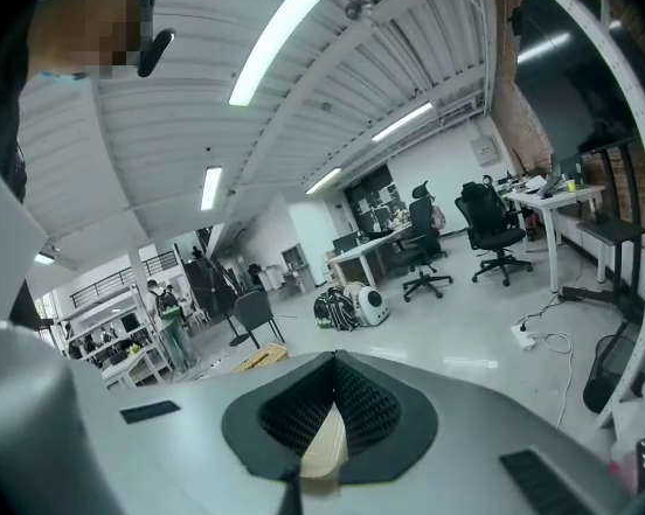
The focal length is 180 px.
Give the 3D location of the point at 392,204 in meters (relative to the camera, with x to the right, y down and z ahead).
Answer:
(1.928, -1.491, 4.633)

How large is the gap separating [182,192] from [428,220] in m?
3.79

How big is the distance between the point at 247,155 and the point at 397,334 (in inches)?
129.67

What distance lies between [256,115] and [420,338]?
3041 millimetres

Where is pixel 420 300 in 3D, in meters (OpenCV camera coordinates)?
(1.100, 0.485, 1.788)

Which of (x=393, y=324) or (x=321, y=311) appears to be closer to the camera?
(x=393, y=324)

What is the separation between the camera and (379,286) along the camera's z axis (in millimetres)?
2763

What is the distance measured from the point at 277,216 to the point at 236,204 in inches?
43.85

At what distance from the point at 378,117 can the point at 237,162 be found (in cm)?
265.7

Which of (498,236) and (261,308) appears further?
(261,308)

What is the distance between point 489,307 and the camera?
3.612ft

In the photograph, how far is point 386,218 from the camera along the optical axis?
129.99 inches

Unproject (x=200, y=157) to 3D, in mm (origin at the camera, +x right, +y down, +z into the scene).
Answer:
(-1757, -1445, 2098)

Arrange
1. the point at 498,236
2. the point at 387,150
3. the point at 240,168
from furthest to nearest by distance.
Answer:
the point at 387,150 > the point at 240,168 > the point at 498,236

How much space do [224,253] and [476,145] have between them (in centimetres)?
768.3

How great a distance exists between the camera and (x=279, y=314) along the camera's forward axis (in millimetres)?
3484

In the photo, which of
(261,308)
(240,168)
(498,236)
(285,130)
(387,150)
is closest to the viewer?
(498,236)

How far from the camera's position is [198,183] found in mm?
2657

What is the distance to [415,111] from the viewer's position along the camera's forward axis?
2.17 metres

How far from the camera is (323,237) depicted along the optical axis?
4.88m

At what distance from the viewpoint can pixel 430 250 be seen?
1.69 meters

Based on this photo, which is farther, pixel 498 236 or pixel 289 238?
pixel 289 238

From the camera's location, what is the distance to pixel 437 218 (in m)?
2.67
